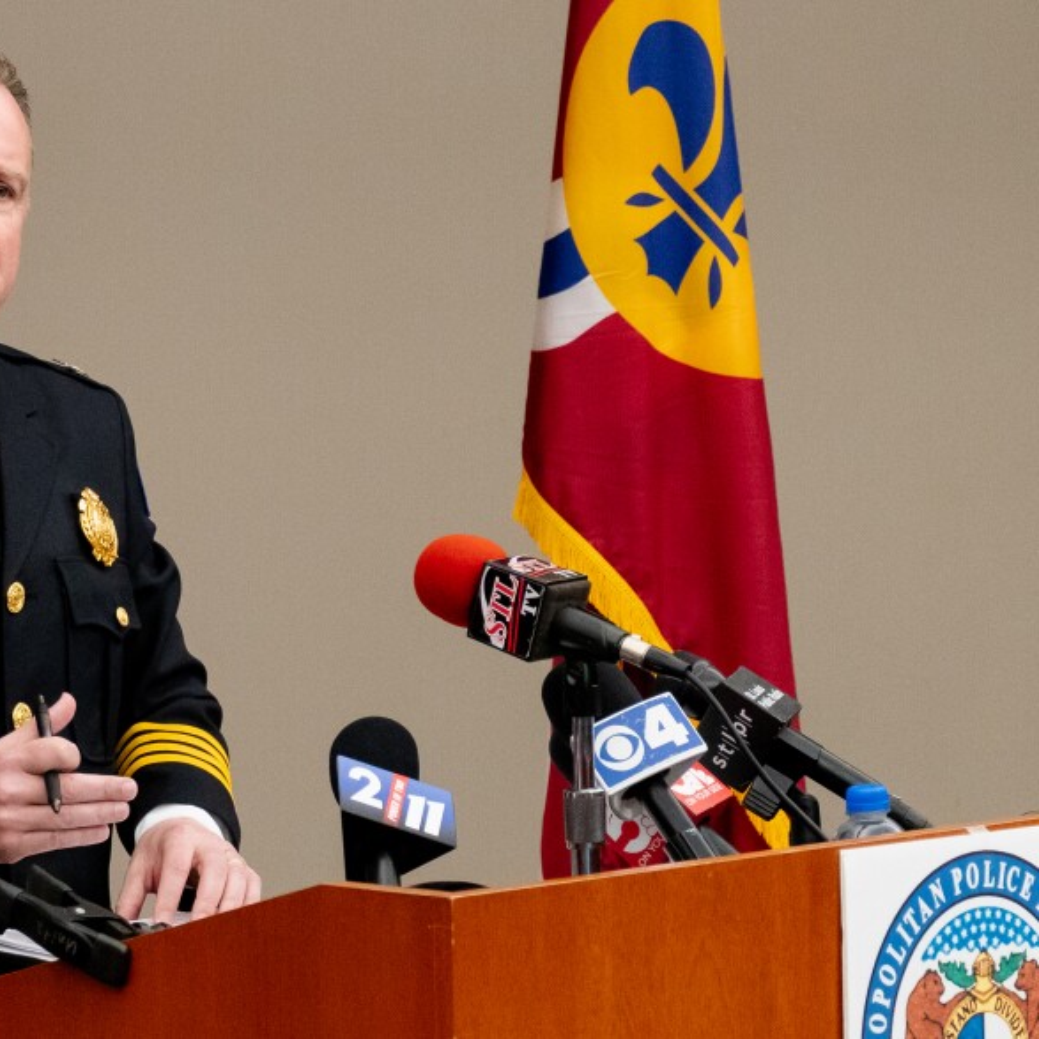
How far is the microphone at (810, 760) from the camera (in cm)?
558.3
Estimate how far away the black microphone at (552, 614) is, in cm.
562.8
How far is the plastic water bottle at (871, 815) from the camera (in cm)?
552.1
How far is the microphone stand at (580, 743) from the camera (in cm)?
553.2
